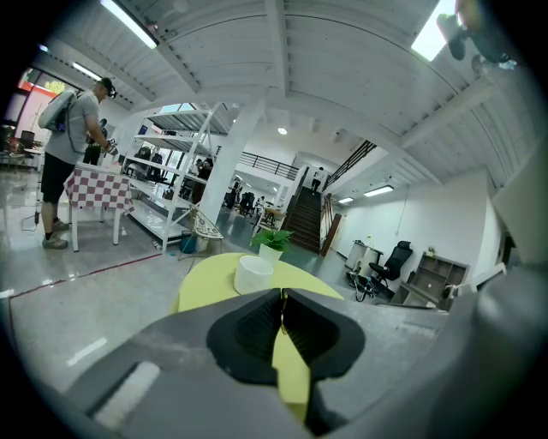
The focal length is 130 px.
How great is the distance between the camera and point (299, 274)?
576 mm

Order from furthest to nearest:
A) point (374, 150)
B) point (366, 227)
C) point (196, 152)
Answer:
point (366, 227)
point (374, 150)
point (196, 152)

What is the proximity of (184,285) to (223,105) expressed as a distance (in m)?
6.77

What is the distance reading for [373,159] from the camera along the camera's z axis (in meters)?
2.07

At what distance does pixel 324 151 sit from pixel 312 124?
1550mm

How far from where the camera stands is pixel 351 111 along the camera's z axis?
1.41m

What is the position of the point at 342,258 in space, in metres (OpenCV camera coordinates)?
(2.086, 1.181, 3.778)

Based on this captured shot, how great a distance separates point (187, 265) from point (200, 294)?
54.75 inches

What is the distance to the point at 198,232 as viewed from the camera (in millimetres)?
1234

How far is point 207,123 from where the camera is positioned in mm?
1208

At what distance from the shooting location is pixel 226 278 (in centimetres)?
36.1

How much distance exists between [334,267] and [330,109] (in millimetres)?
2960

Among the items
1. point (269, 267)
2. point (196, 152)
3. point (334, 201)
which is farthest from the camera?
point (334, 201)

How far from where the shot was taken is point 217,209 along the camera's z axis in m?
1.80

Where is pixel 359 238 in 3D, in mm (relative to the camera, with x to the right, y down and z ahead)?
(2513, 528, 3526)

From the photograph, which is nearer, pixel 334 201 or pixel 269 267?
pixel 269 267

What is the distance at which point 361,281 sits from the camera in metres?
1.90

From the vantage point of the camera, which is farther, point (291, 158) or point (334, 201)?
point (291, 158)

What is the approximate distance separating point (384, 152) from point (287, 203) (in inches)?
97.54

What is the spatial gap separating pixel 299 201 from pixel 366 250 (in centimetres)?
289.3

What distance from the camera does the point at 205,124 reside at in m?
1.20

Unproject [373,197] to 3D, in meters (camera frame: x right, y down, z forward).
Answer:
(3.025, -0.742, 3.440)

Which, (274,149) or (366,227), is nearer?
(366,227)
